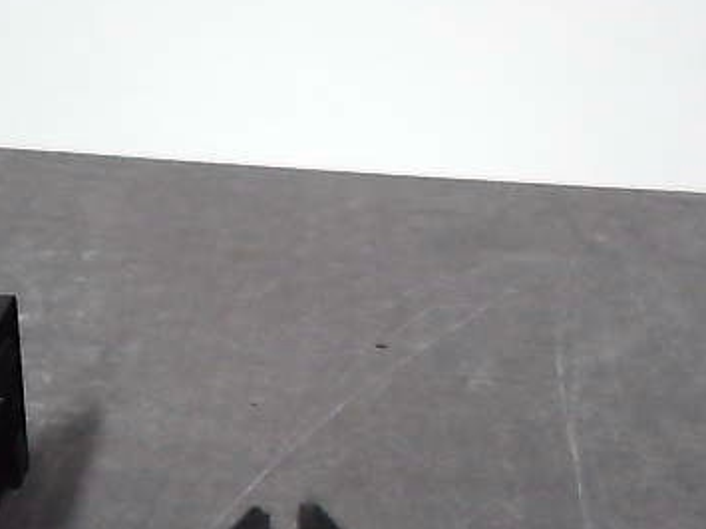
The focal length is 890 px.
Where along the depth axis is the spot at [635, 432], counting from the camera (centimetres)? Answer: Somewhere near 42.4 cm.
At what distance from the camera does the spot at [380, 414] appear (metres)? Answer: I'd say 0.411 m.
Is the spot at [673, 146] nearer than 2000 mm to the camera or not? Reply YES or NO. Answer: YES
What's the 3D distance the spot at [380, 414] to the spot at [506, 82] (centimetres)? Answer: The distance is about 39.1 cm.
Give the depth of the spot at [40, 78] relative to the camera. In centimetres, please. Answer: Maybe 69.7 cm.
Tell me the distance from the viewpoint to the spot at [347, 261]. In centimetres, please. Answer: Estimated at 57.0 cm.
